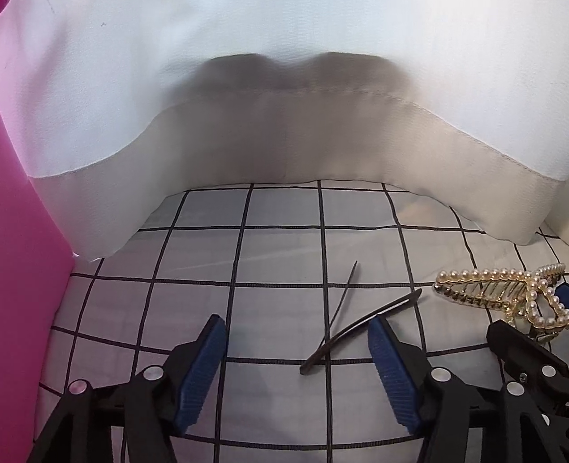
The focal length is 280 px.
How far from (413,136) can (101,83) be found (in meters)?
0.168

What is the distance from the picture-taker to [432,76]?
0.368 ft

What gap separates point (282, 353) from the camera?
117mm

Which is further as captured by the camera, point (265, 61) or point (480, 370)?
point (265, 61)

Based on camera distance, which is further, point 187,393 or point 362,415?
point 362,415

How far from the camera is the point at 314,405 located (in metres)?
0.101

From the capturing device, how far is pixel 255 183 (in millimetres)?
188

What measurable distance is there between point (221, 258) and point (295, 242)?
0.139 feet

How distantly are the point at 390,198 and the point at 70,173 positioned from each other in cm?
19.3

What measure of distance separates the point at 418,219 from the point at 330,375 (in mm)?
112

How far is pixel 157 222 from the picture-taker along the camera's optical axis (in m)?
0.168

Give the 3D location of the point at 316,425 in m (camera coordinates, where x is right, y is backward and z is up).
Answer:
(0.013, -0.095, -0.082)

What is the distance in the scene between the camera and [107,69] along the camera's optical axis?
0.086 metres

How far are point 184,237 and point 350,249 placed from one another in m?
0.098

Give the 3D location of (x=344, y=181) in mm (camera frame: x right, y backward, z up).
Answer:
(42, -187, 36)

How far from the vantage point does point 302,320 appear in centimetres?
12.6

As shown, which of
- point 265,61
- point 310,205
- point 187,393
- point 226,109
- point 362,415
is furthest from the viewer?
point 310,205

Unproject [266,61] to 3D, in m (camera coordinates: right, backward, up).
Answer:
(-0.011, -0.131, 0.094)

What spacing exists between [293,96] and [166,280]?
127mm

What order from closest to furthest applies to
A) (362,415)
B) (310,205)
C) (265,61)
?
(362,415) < (265,61) < (310,205)

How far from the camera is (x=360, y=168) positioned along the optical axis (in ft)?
0.599

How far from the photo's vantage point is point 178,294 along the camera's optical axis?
0.137 m
